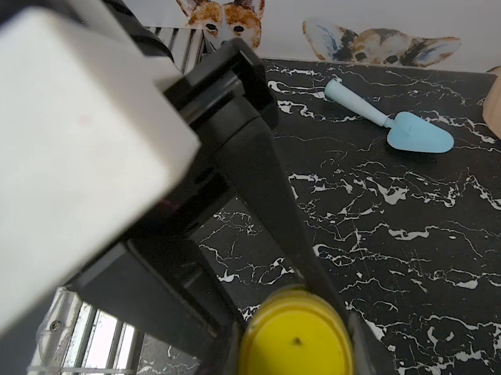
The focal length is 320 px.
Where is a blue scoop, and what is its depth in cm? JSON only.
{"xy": [413, 134], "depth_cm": 46.4}
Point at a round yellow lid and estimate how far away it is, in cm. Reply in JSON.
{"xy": [296, 371], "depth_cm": 8.9}
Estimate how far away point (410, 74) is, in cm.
54.5
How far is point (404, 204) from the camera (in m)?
0.422
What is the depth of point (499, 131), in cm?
47.9
